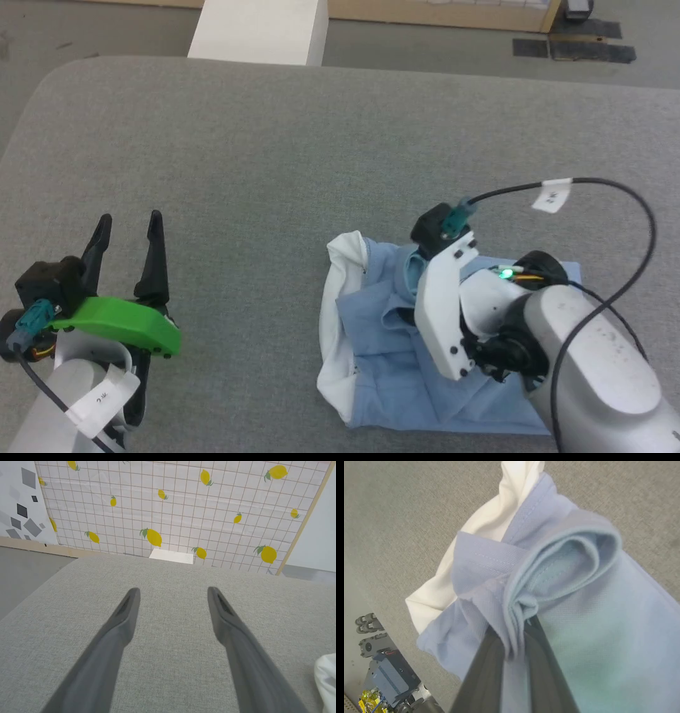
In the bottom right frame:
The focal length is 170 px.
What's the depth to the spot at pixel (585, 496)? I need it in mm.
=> 140mm
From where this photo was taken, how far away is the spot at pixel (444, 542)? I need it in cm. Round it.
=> 17cm
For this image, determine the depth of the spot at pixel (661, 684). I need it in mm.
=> 122mm
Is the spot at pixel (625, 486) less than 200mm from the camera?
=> yes
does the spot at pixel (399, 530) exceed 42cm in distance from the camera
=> no
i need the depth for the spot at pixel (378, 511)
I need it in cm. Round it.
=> 20cm
